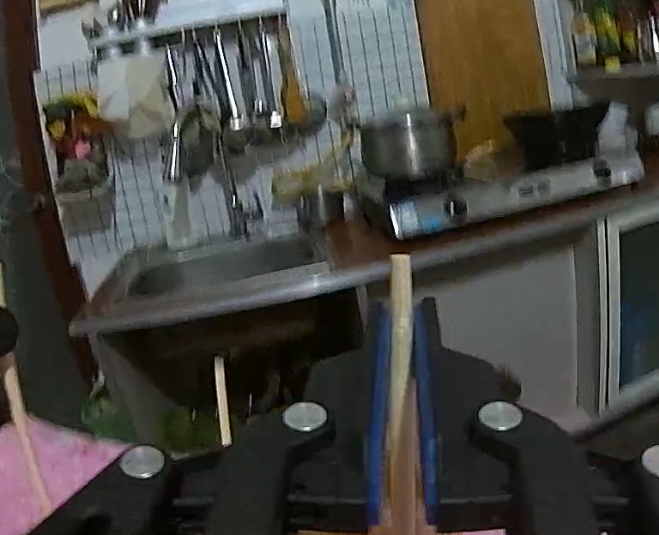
Query: Please tell me the depth of the spot at pixel <420, 51> as seen from the camera.
Result: ~1.53m
Query: Please tell me the depth of the spot at pixel <474, 185> as seen from the camera.
Result: ~1.19m
Query: Please tell me the depth of the spot at pixel <492, 223> as seen from the camera.
Result: ~1.16m
Query: Please tell me the depth of the spot at pixel <279, 3> as seen from the camera.
Result: ~1.36m
Query: Please tell me the depth of the spot at pixel <611, 182> as seen from the camera.
Result: ~1.19m
